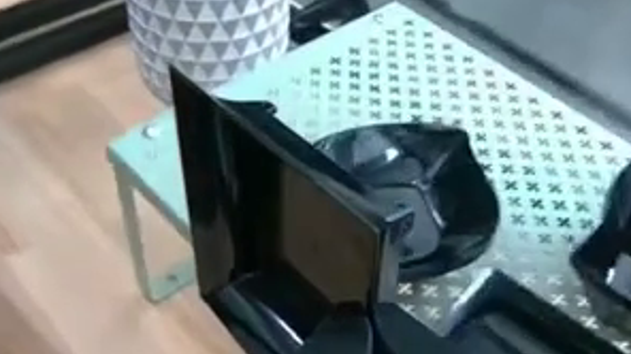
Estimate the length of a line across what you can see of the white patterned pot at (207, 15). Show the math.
Actual span ≈ 11.9 cm
Opposite edges: (130, 19), (286, 24)
Span in pixels = √((286 - 130)² + (24 - 19)²) = 156 px
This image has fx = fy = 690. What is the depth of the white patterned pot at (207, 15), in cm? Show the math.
Distance from the camera = focal length × actual span / span in pixels = 690 × 11.9 / 156 = 52.6 cm
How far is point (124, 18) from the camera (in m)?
0.633
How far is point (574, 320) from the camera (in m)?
0.268
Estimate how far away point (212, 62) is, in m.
0.529
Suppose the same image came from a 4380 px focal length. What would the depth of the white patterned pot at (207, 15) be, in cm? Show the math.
Distance from the camera = focal length × actual span / span in pixels = 4380 × 11.9 / 156 = 334.1 cm
